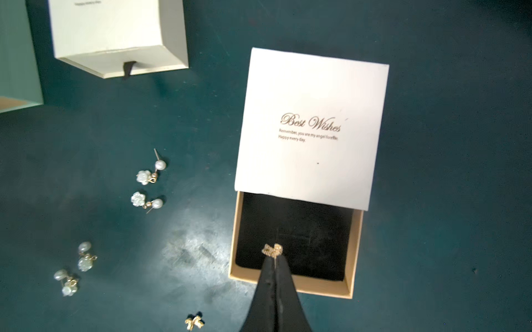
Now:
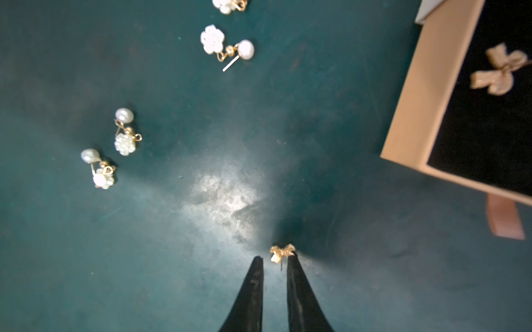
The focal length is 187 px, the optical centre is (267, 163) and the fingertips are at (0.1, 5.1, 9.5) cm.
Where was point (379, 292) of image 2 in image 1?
out of view
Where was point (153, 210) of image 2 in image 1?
[107, 304]
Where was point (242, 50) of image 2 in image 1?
[155, 205]
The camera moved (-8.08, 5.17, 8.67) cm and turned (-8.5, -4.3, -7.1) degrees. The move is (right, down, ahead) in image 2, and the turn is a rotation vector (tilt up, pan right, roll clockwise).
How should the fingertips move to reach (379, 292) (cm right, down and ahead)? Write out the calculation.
Match in image 1: out of view, so can't triangulate
Depth ~ 11.0 cm
Right of the camera ~ 6.6 cm
Down from the camera ~ 7.1 cm
From the fingertips = (right, down, depth) - fingertips = (6.6, 7.1, 11.0) - (0.1, 5.1, 9.5) = (6.5, 2.0, 1.5) cm
Would the fingertips close on that exact spot? no
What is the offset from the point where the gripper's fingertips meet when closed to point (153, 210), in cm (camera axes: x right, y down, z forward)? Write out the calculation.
Match in image 1: (107, 304)
Lens distortion: small, but non-square pixels can throw off triangulation
Depth ~ 12.3 cm
Right of the camera ~ -7.6 cm
Down from the camera ~ 2.9 cm
From the fingertips = (right, down, depth) - fingertips = (-7.6, 2.9, 12.3) - (0.1, 5.1, 9.5) = (-7.7, -2.2, 2.8) cm
Would the fingertips close on that exact spot? no
